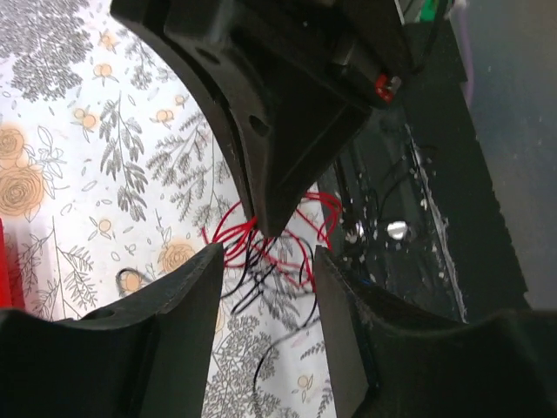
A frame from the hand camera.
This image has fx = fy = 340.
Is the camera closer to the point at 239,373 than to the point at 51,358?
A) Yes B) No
B
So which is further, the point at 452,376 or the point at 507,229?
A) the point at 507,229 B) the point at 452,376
A
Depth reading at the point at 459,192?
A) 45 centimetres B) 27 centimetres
B
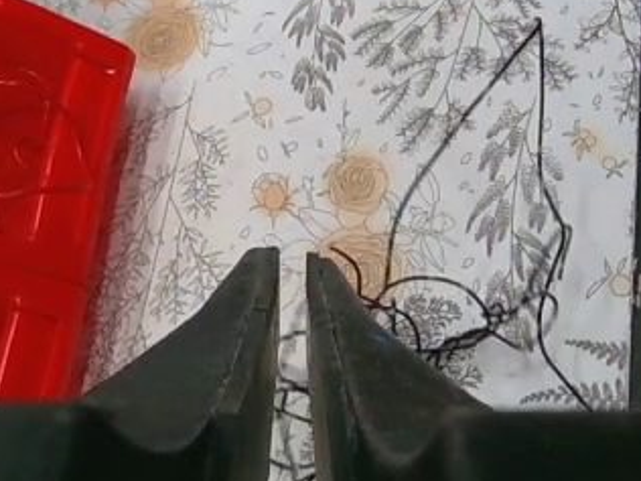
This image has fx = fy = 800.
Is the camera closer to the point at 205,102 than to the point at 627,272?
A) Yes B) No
B
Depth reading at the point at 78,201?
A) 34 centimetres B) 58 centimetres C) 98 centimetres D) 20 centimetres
A
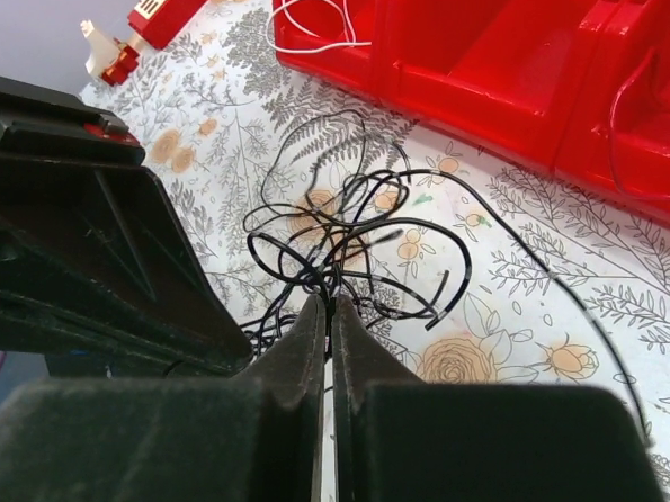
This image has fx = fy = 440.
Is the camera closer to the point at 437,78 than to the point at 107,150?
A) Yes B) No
B
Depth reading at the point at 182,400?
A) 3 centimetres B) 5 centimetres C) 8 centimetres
A
